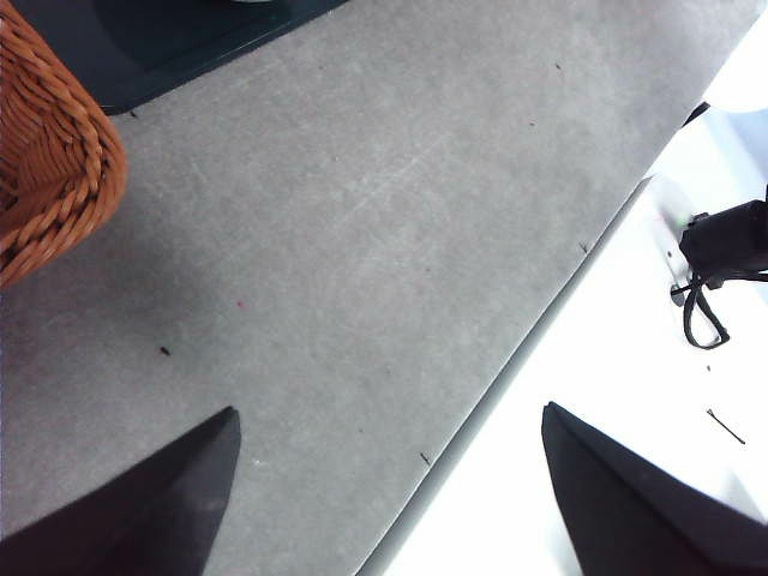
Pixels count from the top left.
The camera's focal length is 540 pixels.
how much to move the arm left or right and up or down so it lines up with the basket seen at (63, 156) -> 0.131m to the left / 0.044m up.
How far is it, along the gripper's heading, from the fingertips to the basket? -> 0.115m.
